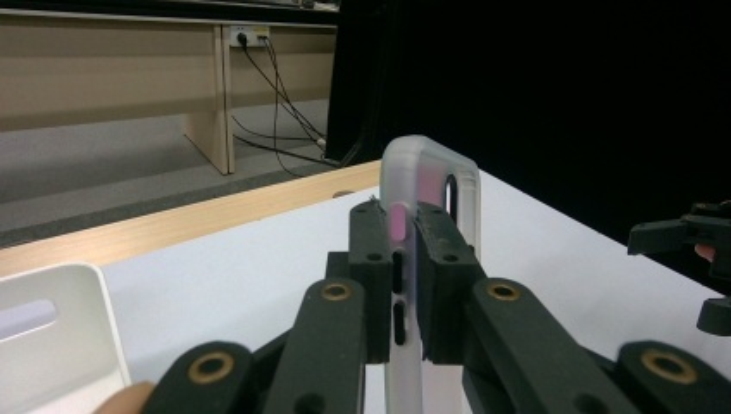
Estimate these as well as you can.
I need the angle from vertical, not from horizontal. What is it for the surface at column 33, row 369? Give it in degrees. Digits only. 7
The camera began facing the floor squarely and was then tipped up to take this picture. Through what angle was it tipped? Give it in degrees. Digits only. 58
